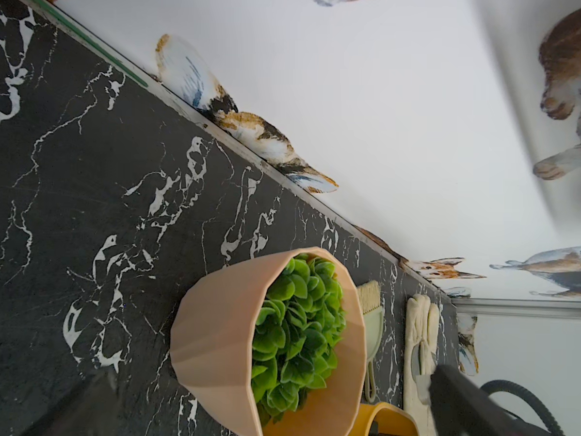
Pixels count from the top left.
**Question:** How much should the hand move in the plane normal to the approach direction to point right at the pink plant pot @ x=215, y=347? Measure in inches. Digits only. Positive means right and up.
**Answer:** -1.6, -3.5

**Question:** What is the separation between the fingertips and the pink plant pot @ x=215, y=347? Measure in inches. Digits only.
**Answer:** 5.1

